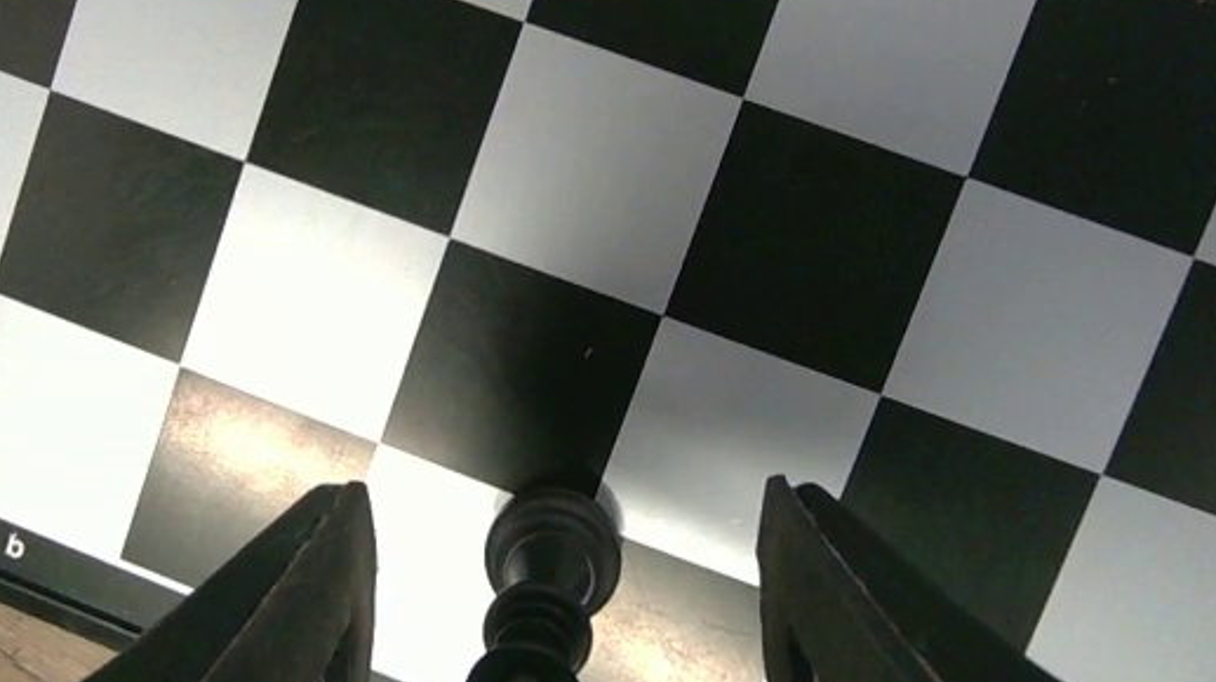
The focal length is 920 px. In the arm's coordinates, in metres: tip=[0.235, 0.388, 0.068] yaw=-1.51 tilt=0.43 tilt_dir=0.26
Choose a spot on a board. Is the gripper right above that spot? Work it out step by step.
Board: at (579, 163)
Where the gripper would land: (587, 449)
Gap right in the picture ≈ -0.001 m
Gap up in the picture ≈ 0.040 m
Picture right, in the arm's axes = (cos(yaw), sin(yaw)) = (cos(-1.51), sin(-1.51)) = (0.061, -0.998)
Picture up, in the arm's axes = (-sin(yaw), cos(yaw)) = (0.998, 0.061)
Move = gap right × picture right + gap up × picture up = -0.001 × (0.061, -0.998) + 0.040 × (0.998, 0.061) = (0.040, 0.003) m
Goal = tip + move = (0.235, 0.388) + (0.040, 0.003) = (0.275, 0.391) m
Length of the move = √(0.040² + 0.003²) = 0.040 m
Lined up (within 0.02 m)? 0.040 ≥ 0.02, so no
